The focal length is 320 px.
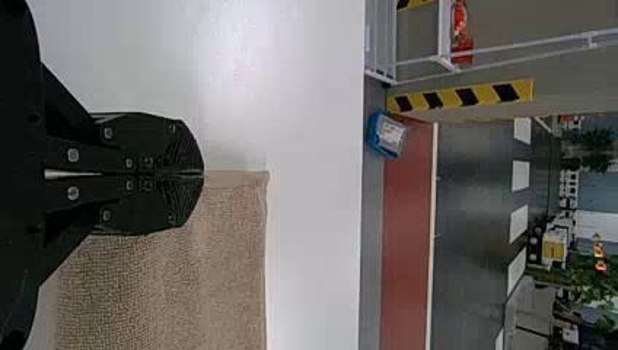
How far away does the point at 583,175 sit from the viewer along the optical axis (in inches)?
433.15

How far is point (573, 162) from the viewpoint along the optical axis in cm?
1111.4

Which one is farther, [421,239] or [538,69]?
[421,239]

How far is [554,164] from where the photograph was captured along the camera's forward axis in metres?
10.284

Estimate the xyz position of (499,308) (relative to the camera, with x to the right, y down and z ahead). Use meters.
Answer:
(3.014, 2.139, 4.959)

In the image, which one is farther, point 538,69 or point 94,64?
point 538,69

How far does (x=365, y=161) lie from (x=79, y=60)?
70.48 inches

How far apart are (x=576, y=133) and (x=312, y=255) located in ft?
46.723

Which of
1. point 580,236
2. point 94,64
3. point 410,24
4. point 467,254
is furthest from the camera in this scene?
point 580,236

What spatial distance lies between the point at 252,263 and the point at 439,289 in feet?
10.240

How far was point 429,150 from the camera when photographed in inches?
104.90

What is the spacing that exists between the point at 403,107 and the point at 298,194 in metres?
1.839

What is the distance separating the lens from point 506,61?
1.507m

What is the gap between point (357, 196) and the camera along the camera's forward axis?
408mm

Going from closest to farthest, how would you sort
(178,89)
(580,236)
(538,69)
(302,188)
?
(178,89), (302,188), (538,69), (580,236)

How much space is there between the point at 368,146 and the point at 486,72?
0.735 metres

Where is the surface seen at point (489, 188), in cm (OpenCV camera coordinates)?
(241.7, 20.5, 421.8)

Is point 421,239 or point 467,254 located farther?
point 467,254

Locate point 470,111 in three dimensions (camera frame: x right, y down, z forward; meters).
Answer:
(1.010, -0.390, 1.972)

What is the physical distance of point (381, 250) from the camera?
82.38 inches

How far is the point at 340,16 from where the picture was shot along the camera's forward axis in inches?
14.53

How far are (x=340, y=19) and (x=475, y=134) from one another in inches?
150.74

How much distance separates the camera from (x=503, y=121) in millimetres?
4788
